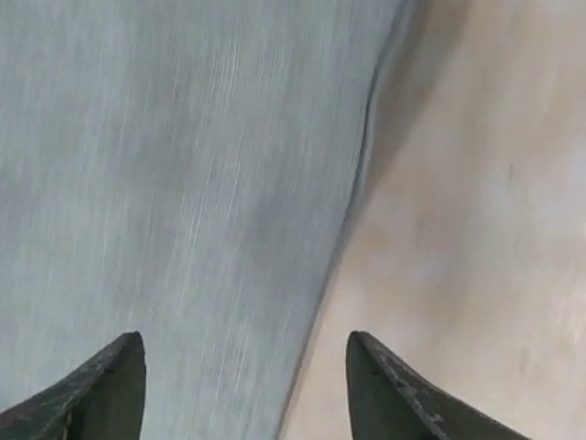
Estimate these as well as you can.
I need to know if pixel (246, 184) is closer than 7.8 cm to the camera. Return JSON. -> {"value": false}
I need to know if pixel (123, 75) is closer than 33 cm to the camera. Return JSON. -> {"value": true}
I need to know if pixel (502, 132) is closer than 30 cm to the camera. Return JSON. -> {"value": true}
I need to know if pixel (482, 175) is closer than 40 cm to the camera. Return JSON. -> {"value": true}
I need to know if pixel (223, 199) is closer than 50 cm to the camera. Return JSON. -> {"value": true}
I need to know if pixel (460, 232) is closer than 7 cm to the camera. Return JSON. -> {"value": false}
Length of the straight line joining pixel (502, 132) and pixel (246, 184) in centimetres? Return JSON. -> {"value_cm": 7.4}
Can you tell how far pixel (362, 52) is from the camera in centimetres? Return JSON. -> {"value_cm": 17.2}
